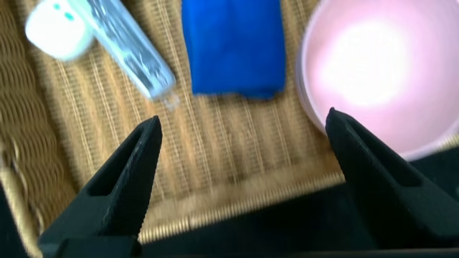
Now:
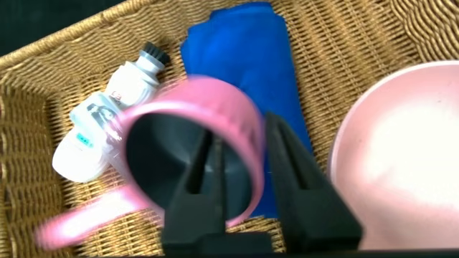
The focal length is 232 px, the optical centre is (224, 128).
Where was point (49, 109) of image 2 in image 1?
out of view
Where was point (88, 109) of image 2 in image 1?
out of view
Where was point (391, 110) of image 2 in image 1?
[353, 17]
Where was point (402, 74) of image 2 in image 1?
out of view
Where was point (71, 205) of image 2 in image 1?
[46, 88]
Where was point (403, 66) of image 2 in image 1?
out of view
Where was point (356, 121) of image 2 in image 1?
[327, 14]
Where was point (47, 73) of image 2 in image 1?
out of view
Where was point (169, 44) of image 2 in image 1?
out of view
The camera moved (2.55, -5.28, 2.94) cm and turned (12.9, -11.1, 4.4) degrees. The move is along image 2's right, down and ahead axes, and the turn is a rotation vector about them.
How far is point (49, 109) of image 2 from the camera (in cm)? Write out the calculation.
In image 1: out of view, so can't triangulate
Estimated depth: about 26.3 cm
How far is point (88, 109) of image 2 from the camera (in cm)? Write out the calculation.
In image 1: out of view, so can't triangulate
Estimated depth: about 19.4 cm
